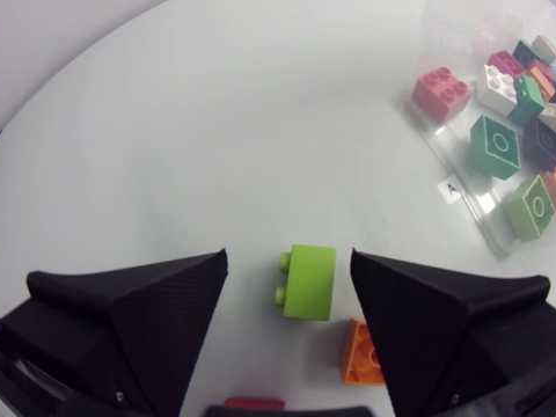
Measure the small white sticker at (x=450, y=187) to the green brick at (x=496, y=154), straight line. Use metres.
My estimate is 0.040m.
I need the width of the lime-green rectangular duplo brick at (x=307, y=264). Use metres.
The lime-green rectangular duplo brick at (x=307, y=264): about 0.019m.
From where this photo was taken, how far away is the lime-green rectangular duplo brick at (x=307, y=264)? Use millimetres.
I'd say 105mm.
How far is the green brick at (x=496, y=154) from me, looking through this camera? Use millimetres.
127mm or so.
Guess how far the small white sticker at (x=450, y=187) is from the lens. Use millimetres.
It's about 144mm away.
